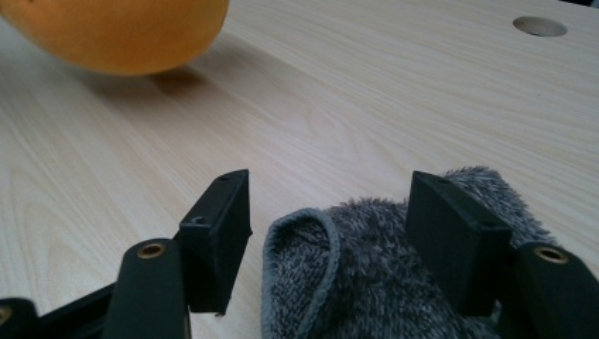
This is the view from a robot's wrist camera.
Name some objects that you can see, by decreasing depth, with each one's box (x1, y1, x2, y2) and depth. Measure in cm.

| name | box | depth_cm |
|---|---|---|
| orange round object | [0, 0, 229, 75] | 20.9 |
| gray towel | [261, 167, 555, 339] | 12.4 |

